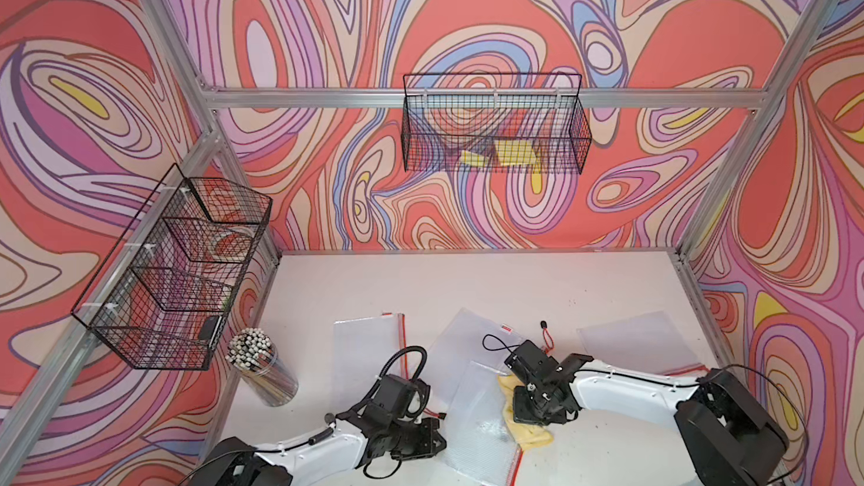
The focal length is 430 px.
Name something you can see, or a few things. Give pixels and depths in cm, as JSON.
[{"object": "small yellow sticky note", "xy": [475, 158], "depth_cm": 83.9}, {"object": "yellow sticky note pad", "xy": [510, 151], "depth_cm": 91.5}]
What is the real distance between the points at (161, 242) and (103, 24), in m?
0.346
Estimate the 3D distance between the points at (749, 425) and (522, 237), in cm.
82.8
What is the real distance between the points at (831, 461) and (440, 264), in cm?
95.0
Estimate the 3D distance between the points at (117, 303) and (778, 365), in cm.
122.4
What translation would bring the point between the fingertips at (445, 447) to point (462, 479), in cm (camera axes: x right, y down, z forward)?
3.4, 5.1, -2.9
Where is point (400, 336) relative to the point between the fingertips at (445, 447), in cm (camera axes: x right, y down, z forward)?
-11.6, -20.7, 18.0
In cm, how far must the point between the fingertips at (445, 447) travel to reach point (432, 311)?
35.0
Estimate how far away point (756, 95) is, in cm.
91.0
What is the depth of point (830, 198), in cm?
77.6
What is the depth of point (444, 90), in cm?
92.1
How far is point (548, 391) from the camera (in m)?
0.663
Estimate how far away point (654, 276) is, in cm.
119.3
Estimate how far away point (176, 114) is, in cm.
85.6
